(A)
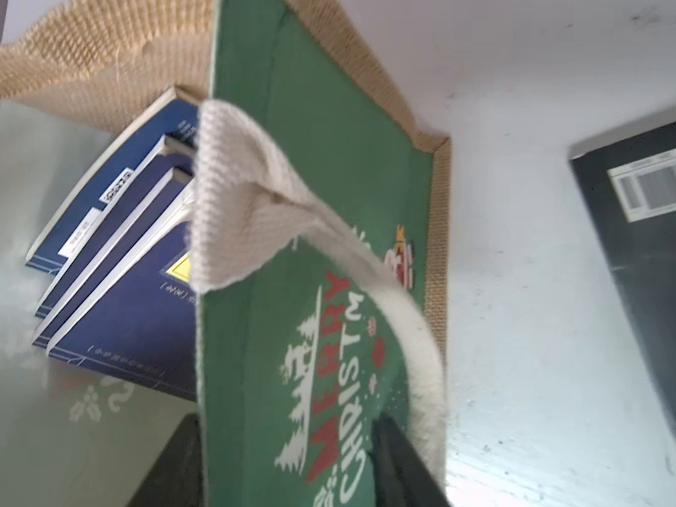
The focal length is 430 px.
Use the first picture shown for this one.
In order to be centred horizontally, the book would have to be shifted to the right.
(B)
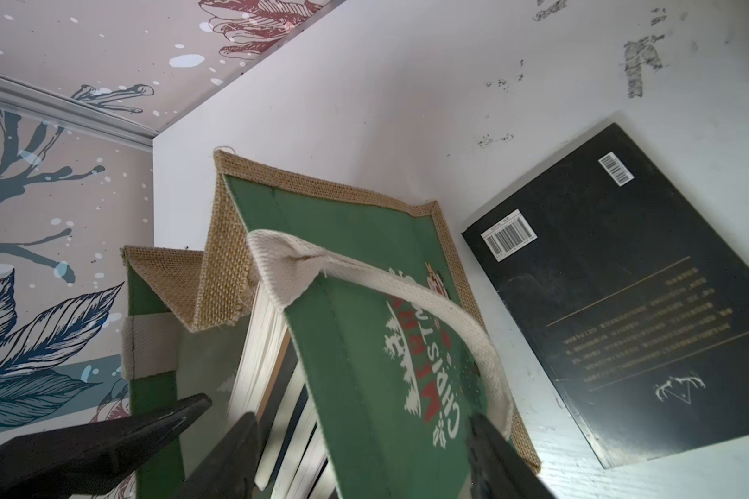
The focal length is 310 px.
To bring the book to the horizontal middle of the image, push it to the left.
